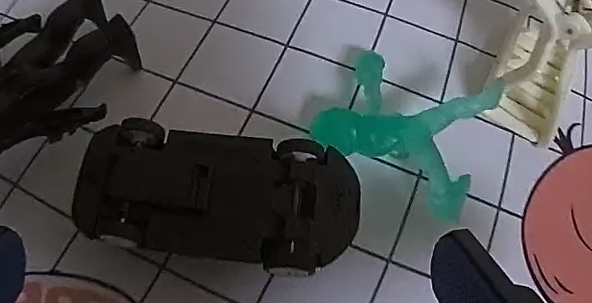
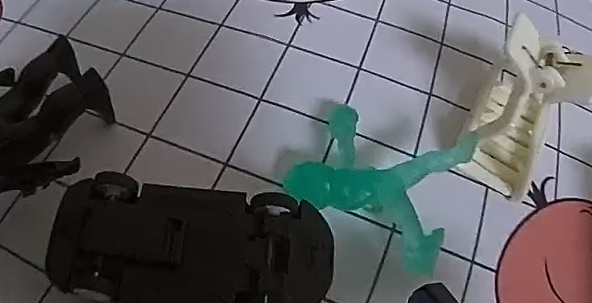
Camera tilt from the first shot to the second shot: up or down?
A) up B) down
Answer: A
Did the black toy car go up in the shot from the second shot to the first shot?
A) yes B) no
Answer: A
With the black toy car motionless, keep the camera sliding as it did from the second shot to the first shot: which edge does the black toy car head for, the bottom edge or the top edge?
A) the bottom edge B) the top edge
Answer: B
